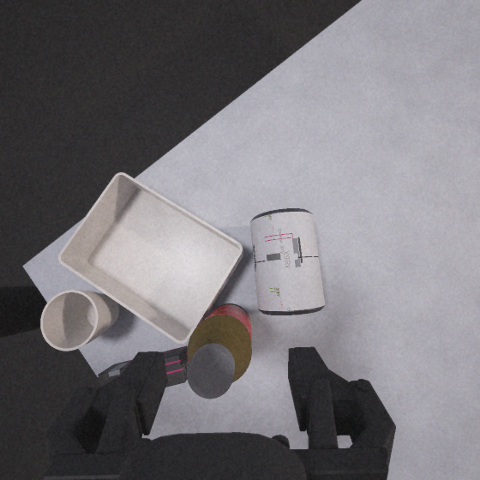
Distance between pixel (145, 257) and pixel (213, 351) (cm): 20.8
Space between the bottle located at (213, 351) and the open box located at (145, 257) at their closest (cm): 0.5
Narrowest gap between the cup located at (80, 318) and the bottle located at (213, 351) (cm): 10.8
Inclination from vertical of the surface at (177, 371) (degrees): 89
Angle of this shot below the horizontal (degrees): 81
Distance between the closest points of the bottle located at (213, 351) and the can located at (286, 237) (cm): 1.6
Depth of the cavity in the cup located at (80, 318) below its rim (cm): 5.8
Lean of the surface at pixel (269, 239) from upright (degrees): 59
